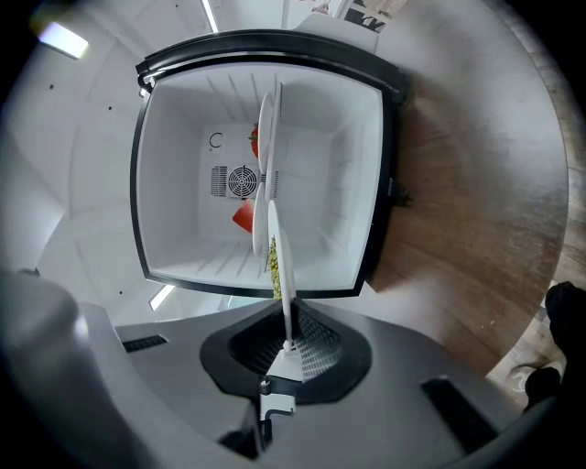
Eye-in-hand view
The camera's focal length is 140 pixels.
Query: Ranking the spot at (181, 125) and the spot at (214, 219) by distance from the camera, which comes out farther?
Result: The spot at (214, 219).
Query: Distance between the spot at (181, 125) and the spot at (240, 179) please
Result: 0.212 meters.
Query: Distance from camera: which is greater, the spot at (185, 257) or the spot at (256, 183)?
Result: The spot at (256, 183).
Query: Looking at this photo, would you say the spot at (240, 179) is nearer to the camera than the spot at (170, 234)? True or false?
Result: False.
